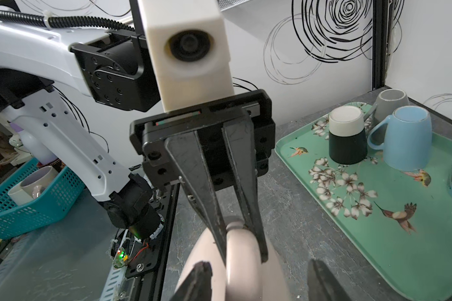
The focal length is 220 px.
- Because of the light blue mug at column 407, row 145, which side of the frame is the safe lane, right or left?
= left
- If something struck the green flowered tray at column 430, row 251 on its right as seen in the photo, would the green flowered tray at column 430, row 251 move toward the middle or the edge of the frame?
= the middle
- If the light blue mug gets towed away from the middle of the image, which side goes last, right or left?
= left
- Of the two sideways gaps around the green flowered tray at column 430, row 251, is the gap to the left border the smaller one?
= no
